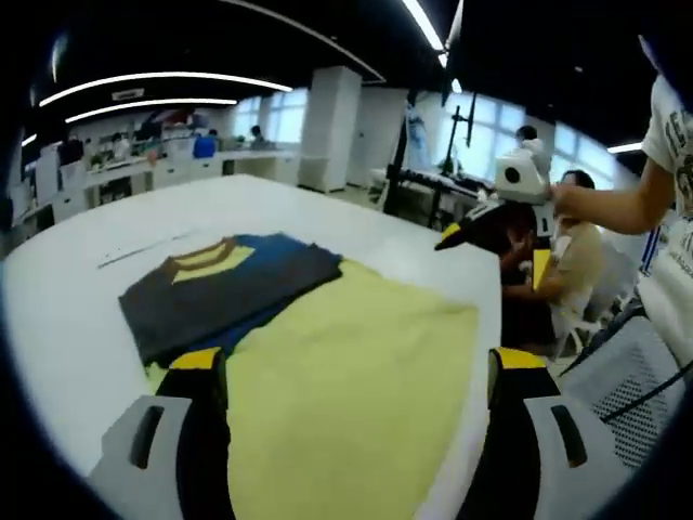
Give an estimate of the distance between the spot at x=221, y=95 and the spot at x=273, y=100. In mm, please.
About 1482 millimeters.
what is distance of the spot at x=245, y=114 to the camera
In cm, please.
About 467.2 centimeters.
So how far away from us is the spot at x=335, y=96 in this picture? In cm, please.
About 346.0 centimeters.
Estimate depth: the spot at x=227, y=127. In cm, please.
About 463.4 centimeters.
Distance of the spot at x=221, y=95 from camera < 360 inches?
Yes.
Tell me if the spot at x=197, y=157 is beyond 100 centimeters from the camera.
Yes.
